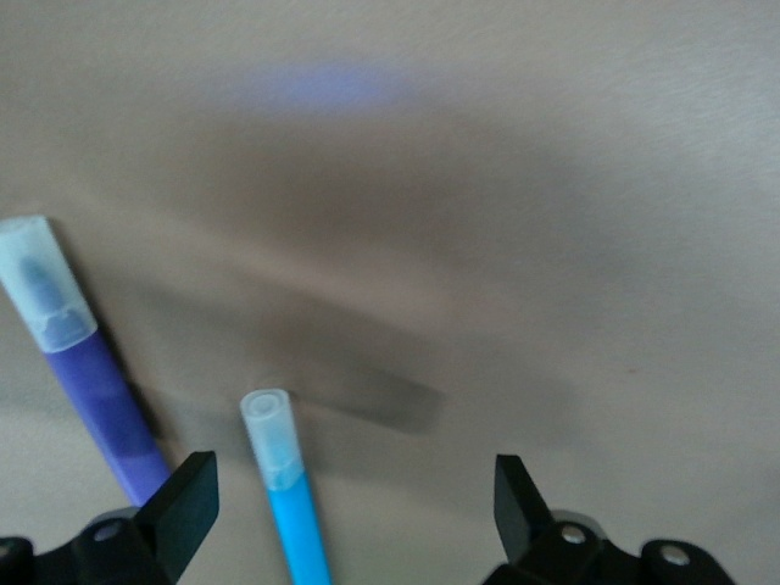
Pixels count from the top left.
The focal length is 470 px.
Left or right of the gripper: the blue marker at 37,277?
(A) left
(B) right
(A) left

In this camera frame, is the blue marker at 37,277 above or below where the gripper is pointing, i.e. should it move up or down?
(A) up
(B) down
(A) up

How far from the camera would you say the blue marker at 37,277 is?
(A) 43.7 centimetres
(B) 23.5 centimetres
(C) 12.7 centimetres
(C) 12.7 centimetres

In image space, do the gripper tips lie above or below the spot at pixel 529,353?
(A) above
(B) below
(B) below

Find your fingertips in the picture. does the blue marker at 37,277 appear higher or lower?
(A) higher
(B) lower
(A) higher

